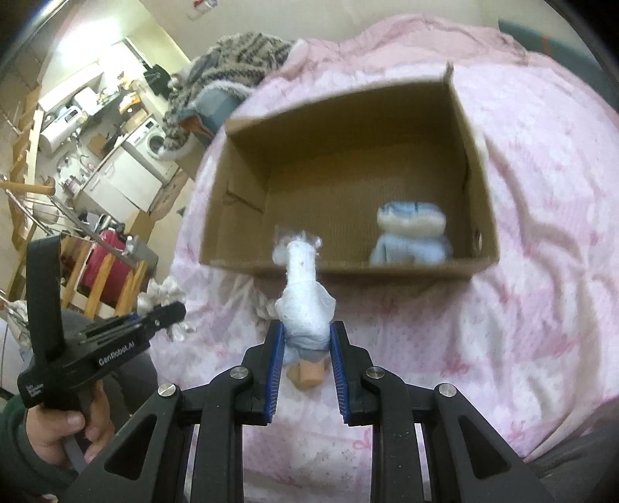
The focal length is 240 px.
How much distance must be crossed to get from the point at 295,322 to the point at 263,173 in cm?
29.5

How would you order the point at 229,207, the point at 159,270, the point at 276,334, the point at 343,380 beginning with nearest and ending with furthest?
the point at 343,380, the point at 276,334, the point at 229,207, the point at 159,270

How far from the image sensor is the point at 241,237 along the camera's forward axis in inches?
12.13

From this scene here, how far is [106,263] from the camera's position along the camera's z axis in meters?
1.194

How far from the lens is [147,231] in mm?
1865

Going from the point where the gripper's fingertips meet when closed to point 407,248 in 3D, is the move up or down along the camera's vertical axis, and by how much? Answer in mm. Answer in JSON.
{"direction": "up", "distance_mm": 53}

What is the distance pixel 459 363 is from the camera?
160 mm

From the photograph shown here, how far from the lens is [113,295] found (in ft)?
4.185

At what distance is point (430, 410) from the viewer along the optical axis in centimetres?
6.0

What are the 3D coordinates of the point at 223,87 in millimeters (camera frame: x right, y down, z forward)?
(-259, -555, 539)

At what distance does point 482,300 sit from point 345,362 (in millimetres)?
177

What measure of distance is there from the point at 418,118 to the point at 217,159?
0.426 m

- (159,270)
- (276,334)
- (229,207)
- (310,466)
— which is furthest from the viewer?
(159,270)

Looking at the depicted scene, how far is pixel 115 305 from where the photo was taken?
4.266ft

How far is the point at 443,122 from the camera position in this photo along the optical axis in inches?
7.96

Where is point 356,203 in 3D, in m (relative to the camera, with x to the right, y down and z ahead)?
(0.060, -0.080, 0.281)

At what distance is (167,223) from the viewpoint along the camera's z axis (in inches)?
70.98

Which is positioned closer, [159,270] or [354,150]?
[354,150]

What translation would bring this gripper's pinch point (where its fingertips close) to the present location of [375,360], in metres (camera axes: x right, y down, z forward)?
(0.061, 0.049, 0.074)

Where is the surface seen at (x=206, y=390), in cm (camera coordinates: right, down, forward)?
(-3.6, 4.3, 7.1)

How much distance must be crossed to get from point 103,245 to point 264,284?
55.76 inches

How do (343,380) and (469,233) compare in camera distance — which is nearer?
(343,380)

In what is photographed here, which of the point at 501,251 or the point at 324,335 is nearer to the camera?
the point at 324,335

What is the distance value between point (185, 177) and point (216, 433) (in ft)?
8.855

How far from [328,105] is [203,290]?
1.031ft

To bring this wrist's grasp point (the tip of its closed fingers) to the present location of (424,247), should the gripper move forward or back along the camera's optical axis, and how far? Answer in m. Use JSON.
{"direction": "forward", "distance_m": 0.048}

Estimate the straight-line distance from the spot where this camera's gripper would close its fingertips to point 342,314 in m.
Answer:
0.119
